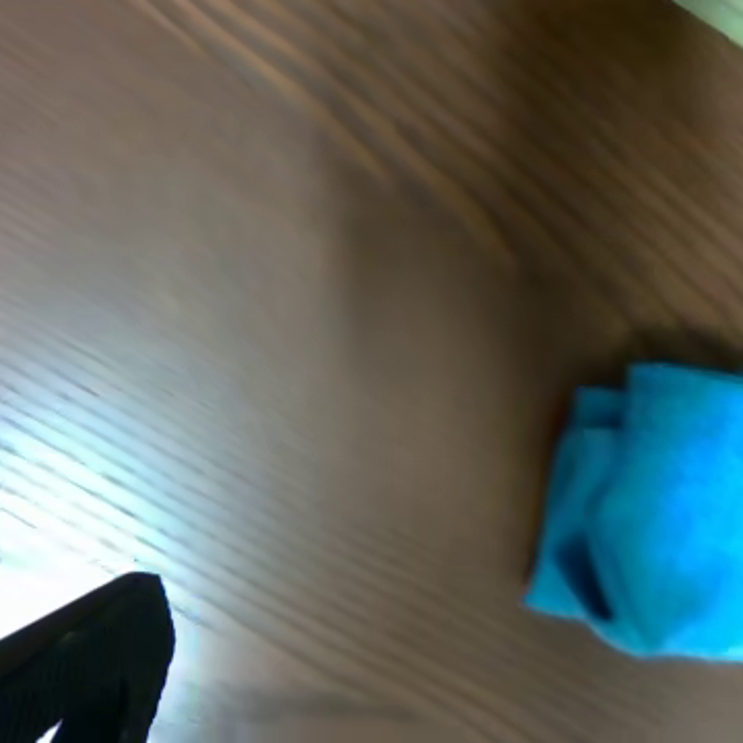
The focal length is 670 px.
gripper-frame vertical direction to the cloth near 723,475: down
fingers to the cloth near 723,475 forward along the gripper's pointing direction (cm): 15
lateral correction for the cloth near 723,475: right
